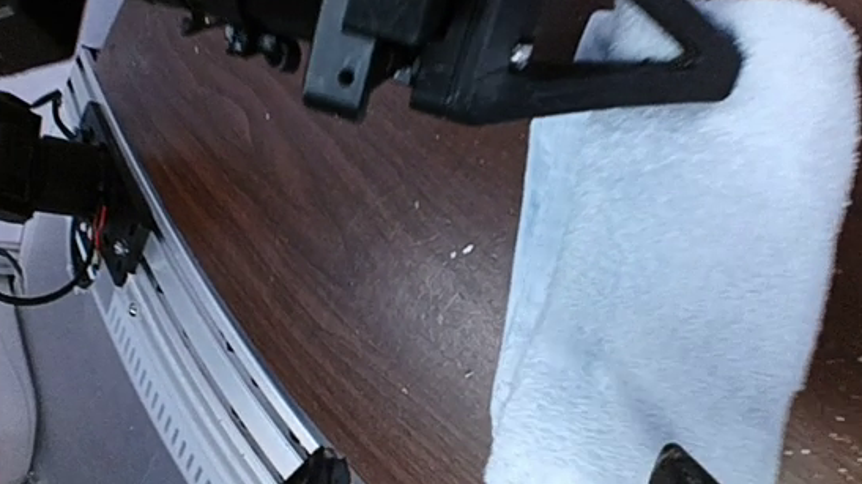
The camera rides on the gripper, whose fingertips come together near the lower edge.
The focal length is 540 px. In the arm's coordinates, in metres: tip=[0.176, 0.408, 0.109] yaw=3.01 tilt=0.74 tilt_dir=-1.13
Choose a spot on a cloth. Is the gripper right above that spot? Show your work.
Cloth: pixel (675, 265)
Spot straight below the gripper: (620, 386)
Error right in the picture ≈ 0.026 m
Error up in the picture ≈ 0.043 m
Picture right, in the arm's axes = (cos(yaw), sin(yaw)) = (cos(3.01), sin(3.01)) = (-0.991, 0.131)
Picture up, in the arm's axes = (-sin(yaw), cos(yaw)) = (-0.131, -0.991)
Move = error right · picture right + error up · picture up = 0.026 · (-0.991, 0.131) + 0.043 · (-0.131, -0.991) = (-0.031, -0.039) m
Goal = tip + move = (0.176, 0.408) + (-0.031, -0.039) = (0.145, 0.369) m
Distance to move = √((-0.031)² + (-0.039)²) = 0.050 m
Lined up (within 0.02 m)? 0.050 ≥ 0.02, so no
